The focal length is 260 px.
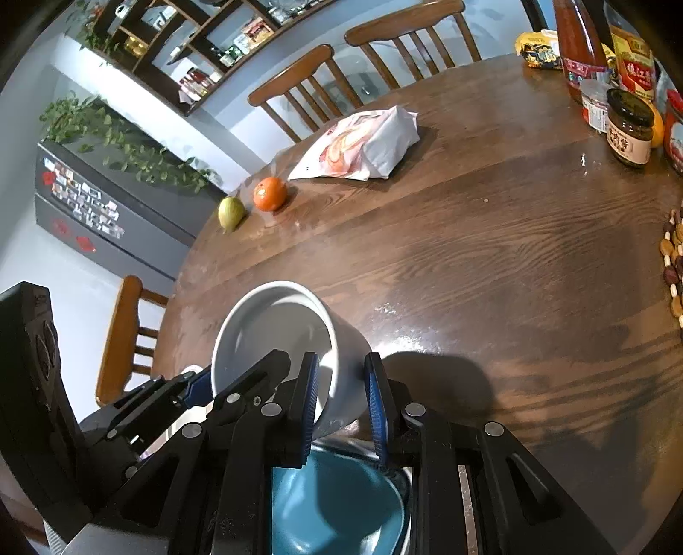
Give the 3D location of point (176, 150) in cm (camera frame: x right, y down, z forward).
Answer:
(-90.1, -78.6, 110.0)

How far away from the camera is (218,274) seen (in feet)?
1.520

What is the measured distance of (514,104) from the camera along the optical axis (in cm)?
22.9

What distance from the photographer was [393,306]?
22.6cm

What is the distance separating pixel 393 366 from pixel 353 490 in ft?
0.343

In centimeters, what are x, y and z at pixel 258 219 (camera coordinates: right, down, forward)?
(-15.0, -13.5, 46.1)

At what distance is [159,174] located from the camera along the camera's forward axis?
3.370 feet

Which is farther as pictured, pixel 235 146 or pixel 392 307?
pixel 235 146

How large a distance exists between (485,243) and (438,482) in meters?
0.199

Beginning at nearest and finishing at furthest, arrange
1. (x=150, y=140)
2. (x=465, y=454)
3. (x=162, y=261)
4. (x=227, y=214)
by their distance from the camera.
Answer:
(x=465, y=454) < (x=227, y=214) < (x=150, y=140) < (x=162, y=261)

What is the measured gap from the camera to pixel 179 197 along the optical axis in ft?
3.837

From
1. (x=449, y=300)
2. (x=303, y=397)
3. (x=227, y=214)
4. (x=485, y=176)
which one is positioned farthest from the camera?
(x=227, y=214)

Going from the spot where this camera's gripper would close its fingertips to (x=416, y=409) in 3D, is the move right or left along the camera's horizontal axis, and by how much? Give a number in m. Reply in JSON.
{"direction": "right", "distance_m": 0.025}

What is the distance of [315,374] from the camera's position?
0.105 m

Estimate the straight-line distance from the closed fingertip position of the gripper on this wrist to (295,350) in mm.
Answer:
42

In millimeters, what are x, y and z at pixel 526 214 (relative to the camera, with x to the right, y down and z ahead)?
(164, -68, 181)

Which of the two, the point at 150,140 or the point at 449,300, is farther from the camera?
the point at 150,140

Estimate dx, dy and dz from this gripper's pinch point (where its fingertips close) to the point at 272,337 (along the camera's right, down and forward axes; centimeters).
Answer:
(-4.1, -0.9, 2.3)

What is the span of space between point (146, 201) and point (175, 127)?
0.422 meters

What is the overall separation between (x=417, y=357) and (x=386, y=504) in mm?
116

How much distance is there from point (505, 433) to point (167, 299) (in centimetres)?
90.7

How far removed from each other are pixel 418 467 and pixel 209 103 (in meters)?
1.620

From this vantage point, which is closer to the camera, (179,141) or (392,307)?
(392,307)

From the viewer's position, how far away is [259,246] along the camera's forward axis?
16.16 inches

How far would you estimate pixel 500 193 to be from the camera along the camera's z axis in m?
0.204

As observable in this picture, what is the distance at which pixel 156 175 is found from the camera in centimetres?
101.5

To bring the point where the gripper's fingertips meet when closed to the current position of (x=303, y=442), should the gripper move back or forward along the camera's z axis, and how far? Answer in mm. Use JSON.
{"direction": "back", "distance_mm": 61}
